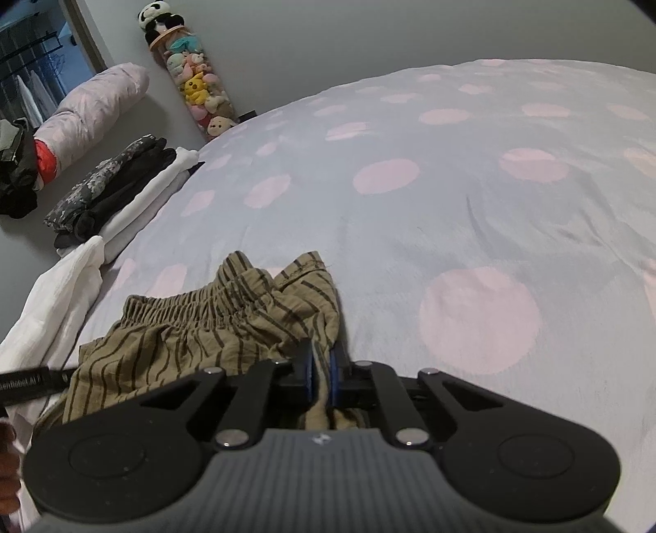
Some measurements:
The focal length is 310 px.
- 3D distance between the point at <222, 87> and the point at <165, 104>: 40.0 centimeters
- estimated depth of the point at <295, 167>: 39.4 centimeters
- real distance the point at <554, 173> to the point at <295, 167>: 31.2 centimeters
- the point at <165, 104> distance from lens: 156.1 centimeters
